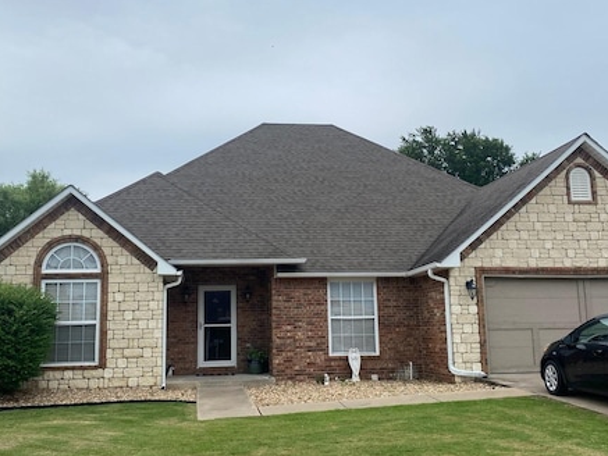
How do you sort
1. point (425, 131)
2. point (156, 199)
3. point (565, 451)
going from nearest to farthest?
1. point (565, 451)
2. point (156, 199)
3. point (425, 131)

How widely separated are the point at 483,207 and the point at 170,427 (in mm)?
9666

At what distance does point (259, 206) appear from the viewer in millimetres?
16126

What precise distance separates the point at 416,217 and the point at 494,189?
228 centimetres

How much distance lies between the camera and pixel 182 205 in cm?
1494

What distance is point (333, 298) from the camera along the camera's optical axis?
13.9m

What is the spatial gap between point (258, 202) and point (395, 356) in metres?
6.01

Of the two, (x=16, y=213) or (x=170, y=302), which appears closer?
(x=170, y=302)

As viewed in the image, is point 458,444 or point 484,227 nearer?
point 458,444

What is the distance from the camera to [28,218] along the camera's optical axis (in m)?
12.1

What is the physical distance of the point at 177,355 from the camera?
1394 cm

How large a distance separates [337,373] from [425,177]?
7.88 meters

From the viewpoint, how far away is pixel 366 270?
542 inches

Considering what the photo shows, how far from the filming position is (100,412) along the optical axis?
384 inches

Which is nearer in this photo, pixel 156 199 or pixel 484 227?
pixel 484 227

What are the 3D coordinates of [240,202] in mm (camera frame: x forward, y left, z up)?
(16275, 1924, 769)

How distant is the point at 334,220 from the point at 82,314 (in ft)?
23.6

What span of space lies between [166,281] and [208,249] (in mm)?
1283

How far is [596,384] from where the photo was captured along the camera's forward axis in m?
9.13

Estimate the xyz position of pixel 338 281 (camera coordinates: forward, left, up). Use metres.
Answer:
(13.93, -0.88, -1.37)

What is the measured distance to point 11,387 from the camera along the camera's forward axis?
1071 cm

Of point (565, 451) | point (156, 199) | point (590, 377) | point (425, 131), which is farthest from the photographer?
point (425, 131)

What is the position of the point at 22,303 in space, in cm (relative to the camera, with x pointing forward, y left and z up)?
(1083, 572, -154)
